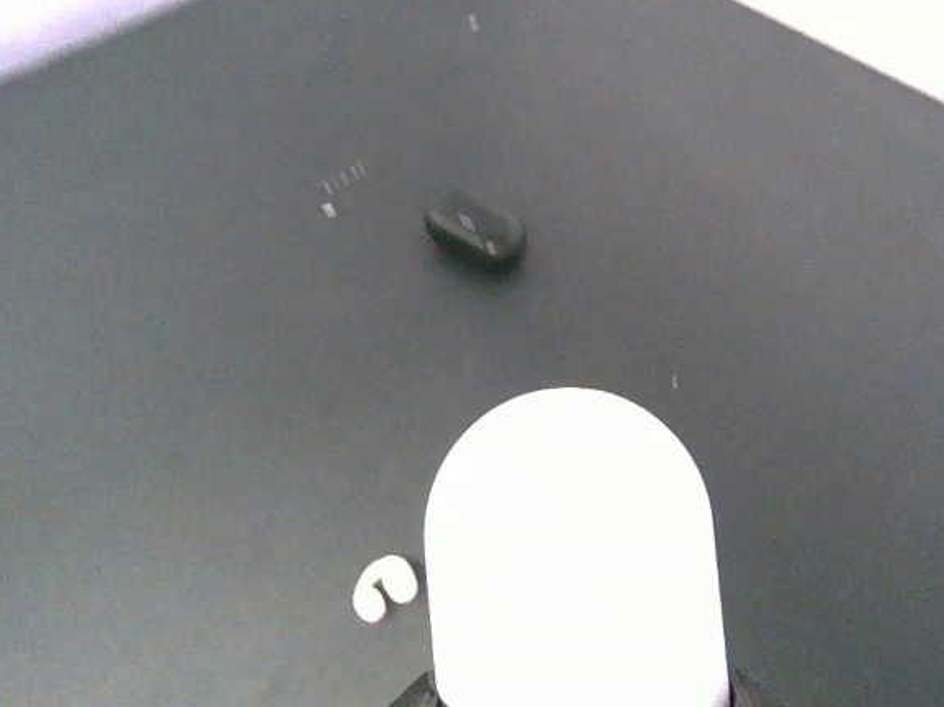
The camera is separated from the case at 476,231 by 17 in.
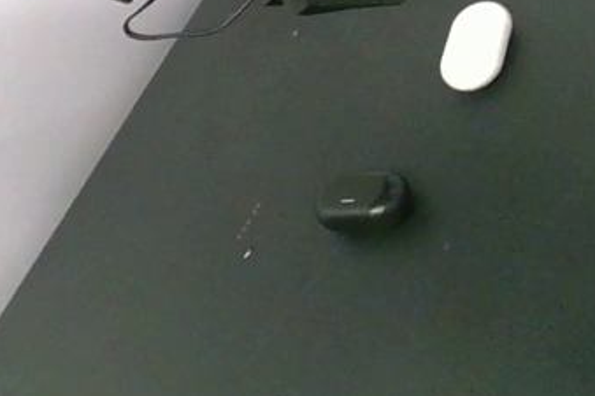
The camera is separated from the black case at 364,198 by 18 in.
